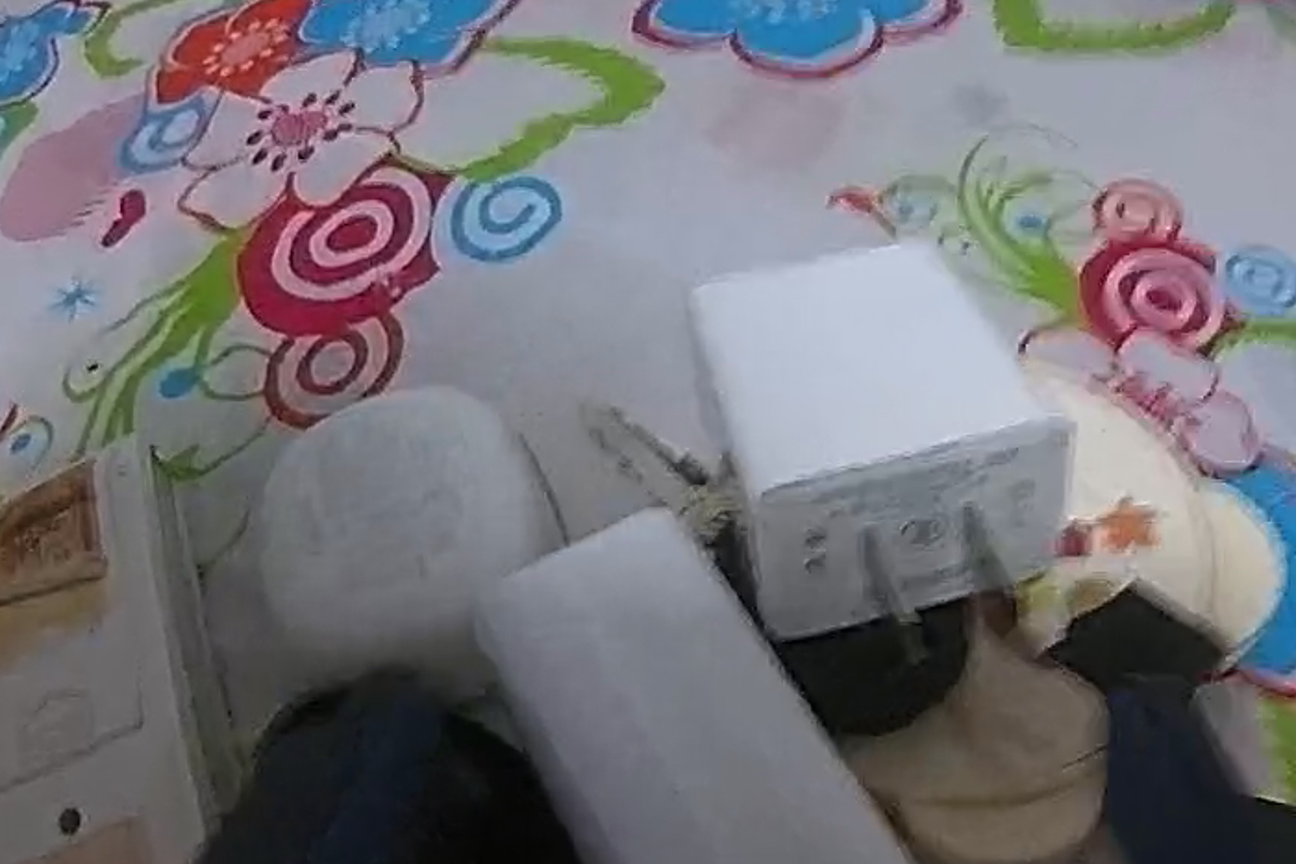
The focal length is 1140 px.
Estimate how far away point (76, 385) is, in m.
0.214
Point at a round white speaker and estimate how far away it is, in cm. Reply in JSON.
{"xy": [395, 520], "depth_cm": 15.7}
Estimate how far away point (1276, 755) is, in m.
0.140
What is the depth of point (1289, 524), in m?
0.163
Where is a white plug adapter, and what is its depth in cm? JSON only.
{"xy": [876, 426], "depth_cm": 12.8}
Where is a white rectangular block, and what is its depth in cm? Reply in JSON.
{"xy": [706, 796], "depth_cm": 10.3}
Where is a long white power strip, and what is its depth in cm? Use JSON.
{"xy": [78, 666], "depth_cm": 14.5}
